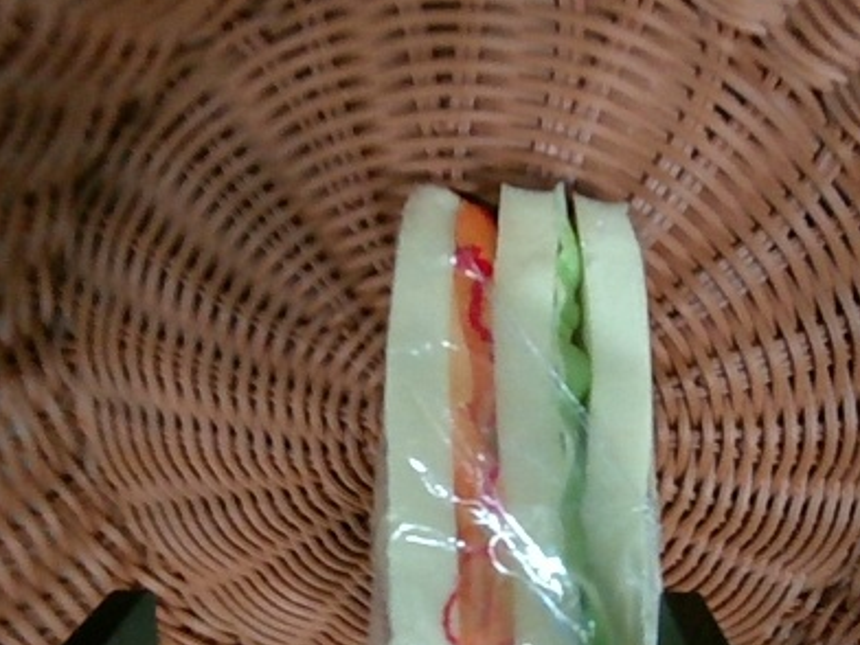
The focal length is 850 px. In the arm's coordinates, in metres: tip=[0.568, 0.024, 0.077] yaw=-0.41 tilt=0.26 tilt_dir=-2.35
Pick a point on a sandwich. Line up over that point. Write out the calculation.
Sandwich: at (516, 518)
Where the gripper would land: (414, 604)
Error right in the picture ≈ 0.020 m
Error up in the picture ≈ 0.023 m
Picture right, in the arm's axes = (cos(yaw), sin(yaw)) = (cos(-0.41), sin(-0.41)) = (0.917, -0.399)
Picture up, in the arm's axes = (-sin(yaw), cos(yaw)) = (0.399, 0.917)
Move = error right × picture right + error up × picture up = 0.020 × (0.917, -0.399) + 0.023 × (0.399, 0.917) = (0.028, 0.013) m
Goal = tip + move = (0.568, 0.024) + (0.028, 0.013) = (0.596, 0.037) m
Length of the move = √(0.028² + 0.013²) = 0.031 m
Lined up before moving (within 0.02 m)? 0.031 ≥ 0.02, so no
